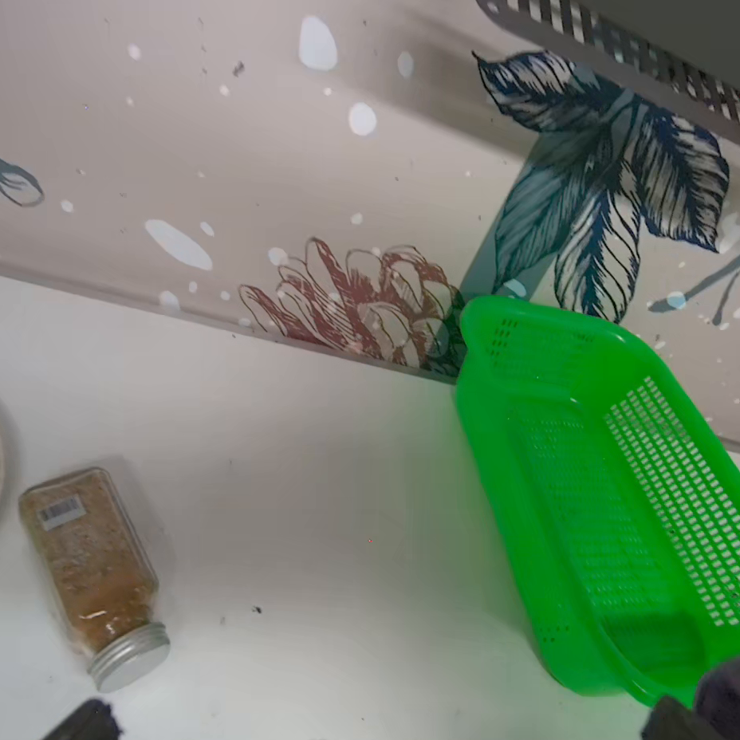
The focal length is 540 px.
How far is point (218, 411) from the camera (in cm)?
46.0
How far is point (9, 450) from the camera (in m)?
0.37
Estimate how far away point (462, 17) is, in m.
0.40
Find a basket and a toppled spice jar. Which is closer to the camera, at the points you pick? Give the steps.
Basket: pixel (663, 580), depth ≈ 53.0 cm
Toppled spice jar: pixel (72, 510), depth ≈ 31.0 cm
Compare the depths: 31.0 < 53.0
Closer to the camera: toppled spice jar
